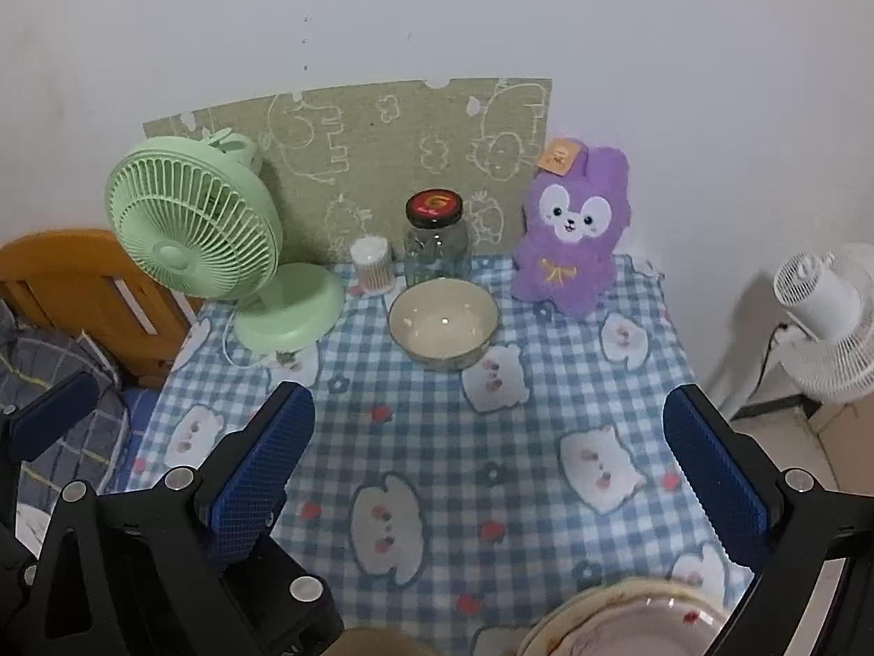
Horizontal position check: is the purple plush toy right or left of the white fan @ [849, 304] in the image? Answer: left
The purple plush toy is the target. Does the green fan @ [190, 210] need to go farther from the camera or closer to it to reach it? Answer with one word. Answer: farther
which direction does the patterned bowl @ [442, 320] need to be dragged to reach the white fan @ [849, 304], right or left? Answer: right
